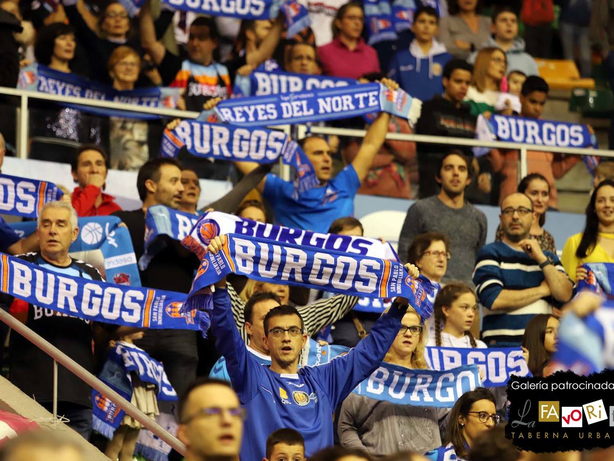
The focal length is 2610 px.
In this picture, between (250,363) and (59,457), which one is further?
(250,363)

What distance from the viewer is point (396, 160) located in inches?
862

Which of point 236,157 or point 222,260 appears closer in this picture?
point 222,260

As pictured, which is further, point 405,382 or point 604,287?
point 604,287

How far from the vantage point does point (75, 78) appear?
860 inches

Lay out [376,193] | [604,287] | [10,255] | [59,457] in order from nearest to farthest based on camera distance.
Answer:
[59,457] → [10,255] → [604,287] → [376,193]

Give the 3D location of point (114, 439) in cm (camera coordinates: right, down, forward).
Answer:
(-113, 123, 1535)

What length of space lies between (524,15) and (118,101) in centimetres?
854

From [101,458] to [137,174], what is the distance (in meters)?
7.21

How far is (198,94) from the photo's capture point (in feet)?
75.1

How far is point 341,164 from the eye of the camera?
21345 mm

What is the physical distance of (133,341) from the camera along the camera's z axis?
16.1 meters

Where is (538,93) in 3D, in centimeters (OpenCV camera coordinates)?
(216, -128, 2440)

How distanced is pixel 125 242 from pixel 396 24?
10.6 metres

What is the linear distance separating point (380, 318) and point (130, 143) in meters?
7.08

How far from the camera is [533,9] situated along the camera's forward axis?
2951 centimetres

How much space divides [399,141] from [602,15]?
5.73m

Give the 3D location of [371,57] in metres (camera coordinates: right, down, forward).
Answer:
(0.63, -1.68, 25.33)

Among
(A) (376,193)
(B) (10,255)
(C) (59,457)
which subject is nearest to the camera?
(C) (59,457)

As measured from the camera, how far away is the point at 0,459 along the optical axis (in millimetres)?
7379

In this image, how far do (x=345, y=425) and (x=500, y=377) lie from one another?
1.99 meters

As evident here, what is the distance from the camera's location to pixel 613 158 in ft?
76.9

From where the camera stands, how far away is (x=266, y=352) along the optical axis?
1462 centimetres
